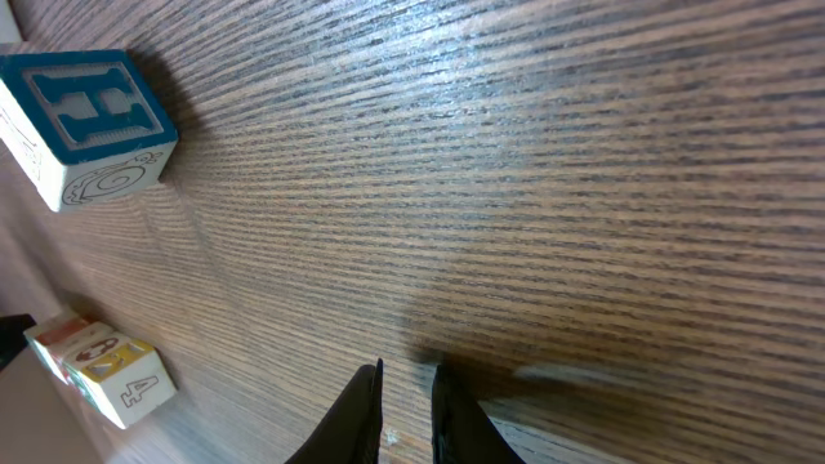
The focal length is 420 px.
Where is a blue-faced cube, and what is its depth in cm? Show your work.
Location: (87, 130)
Edge pixels: (84, 52), (92, 203)
Size in the image = sqrt((92 - 84)^2 + (203 - 52)^2) = 151 px
Physical size: about 4.0 cm
Depth = focal length * physical size / size in the image = 420 * 4.0 / 151 = 11.1 cm
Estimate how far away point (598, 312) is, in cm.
6.8
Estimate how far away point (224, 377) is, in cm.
17.6
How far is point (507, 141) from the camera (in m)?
0.07
